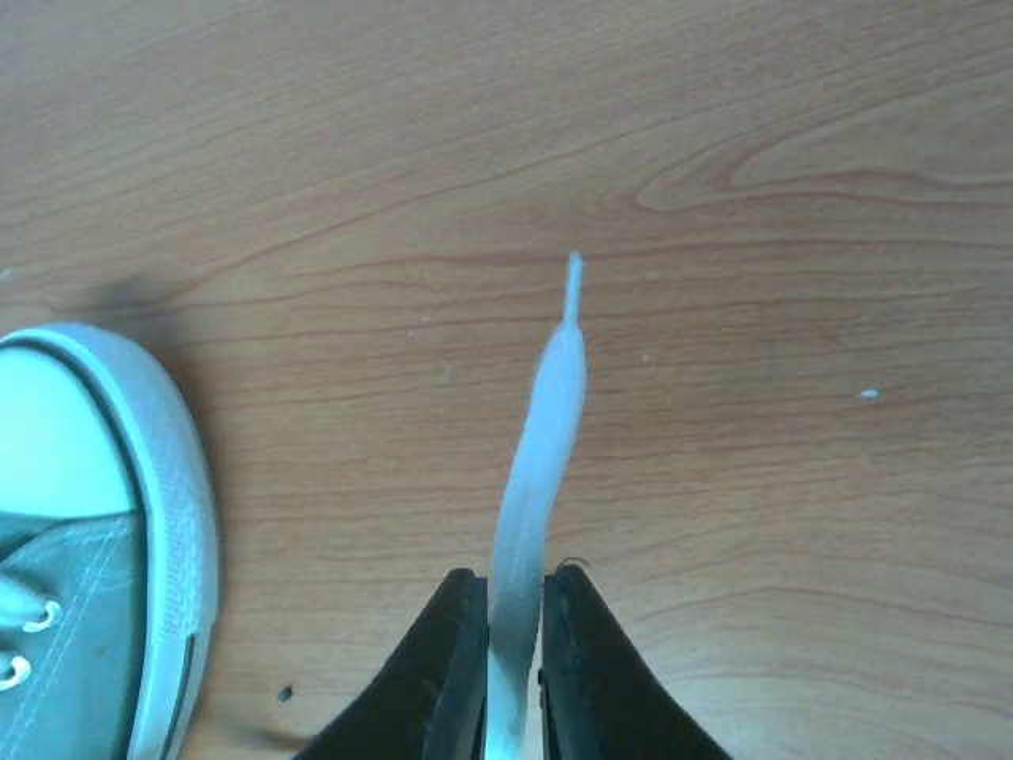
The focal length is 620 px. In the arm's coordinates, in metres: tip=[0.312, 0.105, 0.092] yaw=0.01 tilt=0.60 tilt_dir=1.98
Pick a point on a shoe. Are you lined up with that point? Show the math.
Shoe: pixel (106, 505)
Where the gripper would land if it went straight down: (591, 526)
Gap right in the picture ≈ -0.134 m
Gap up in the picture ≈ 0.004 m
Picture right, in the arm's axes = (cos(yaw), sin(yaw)) = (cos(0.01), sin(0.01)) = (1.000, 0.010)
Picture up, in the arm's axes = (-sin(yaw), cos(yaw)) = (-0.010, 1.000)
Move = gap right × picture right + gap up × picture up = -0.134 × (1.000, 0.010) + 0.004 × (-0.010, 1.000) = (-0.134, 0.003) m
New position = tip + move = (0.312, 0.105) + (-0.134, 0.003) = (0.178, 0.108) m
Distance to move = √((-0.134)² + 0.003²) = 0.134 m
Lined up (within 0.02 m)? 0.134 ≥ 0.02, so no
